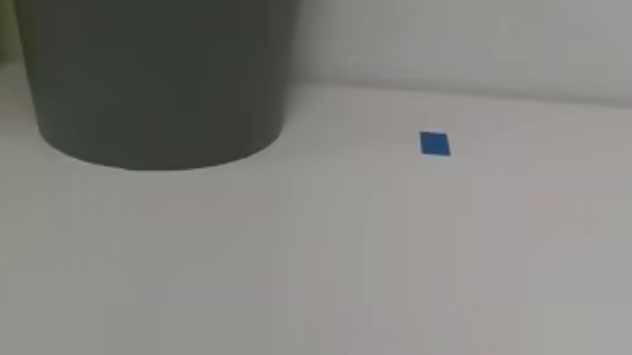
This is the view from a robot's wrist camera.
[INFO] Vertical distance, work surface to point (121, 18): 0.090m
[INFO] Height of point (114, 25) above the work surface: 0.086m
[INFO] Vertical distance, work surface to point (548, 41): 0.049m
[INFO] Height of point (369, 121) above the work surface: 0.000m
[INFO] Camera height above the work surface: 0.202m
